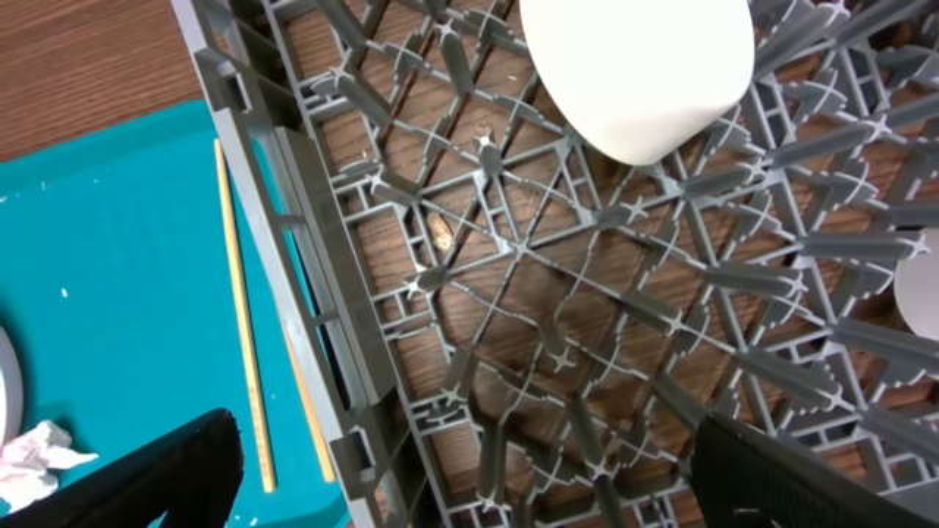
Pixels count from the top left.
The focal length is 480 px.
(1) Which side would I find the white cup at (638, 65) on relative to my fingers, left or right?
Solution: right
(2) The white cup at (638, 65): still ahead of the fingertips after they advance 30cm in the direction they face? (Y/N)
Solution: N
